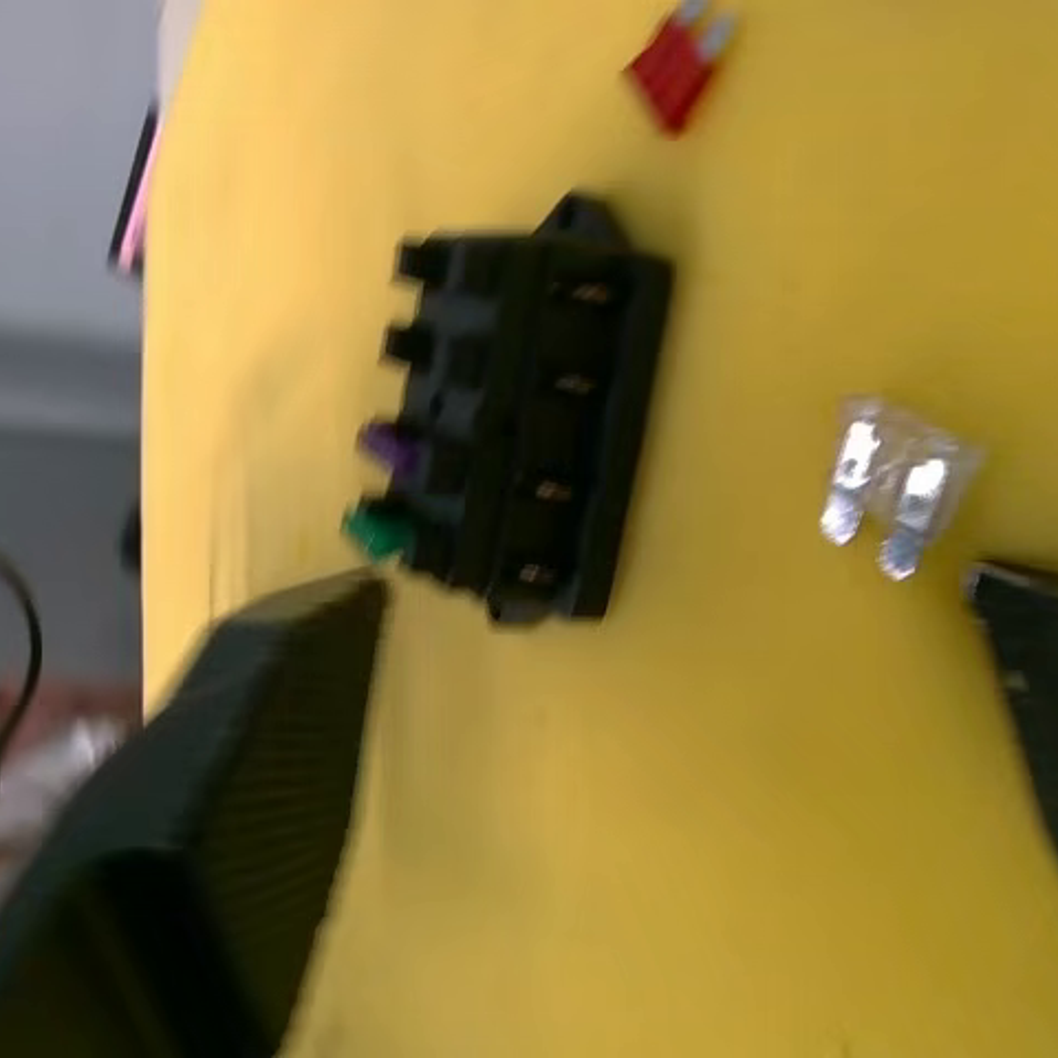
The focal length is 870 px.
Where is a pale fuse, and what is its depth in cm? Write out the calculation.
Position in the image: (891, 492)
Opposite edges: (837, 461), (946, 519)
Span in pixels = sqrt((946 - 837)^2 + (519 - 461)^2) = 123 px
True span: about 1.6 cm
Depth = focal length * true span / span in pixels = 870 * 1.6 / 123 = 11.3 cm
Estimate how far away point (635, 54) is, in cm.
15.5
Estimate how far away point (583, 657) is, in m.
0.162
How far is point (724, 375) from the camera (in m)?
0.135
